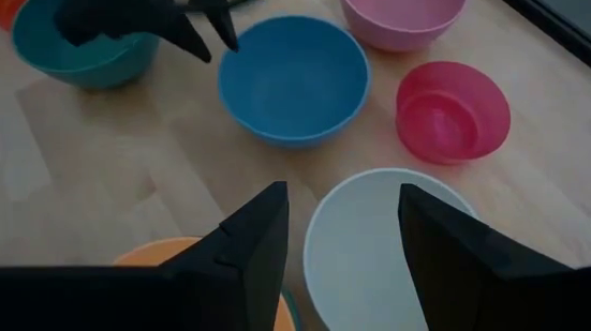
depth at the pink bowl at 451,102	418 mm
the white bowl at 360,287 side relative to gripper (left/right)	right
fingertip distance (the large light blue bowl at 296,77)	318 mm
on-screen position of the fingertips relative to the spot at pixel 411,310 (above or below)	above
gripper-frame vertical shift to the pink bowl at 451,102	down 48 mm
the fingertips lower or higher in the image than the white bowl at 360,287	higher
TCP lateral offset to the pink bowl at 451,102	right 160 mm
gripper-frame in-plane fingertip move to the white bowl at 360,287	right 39 mm; down 187 mm
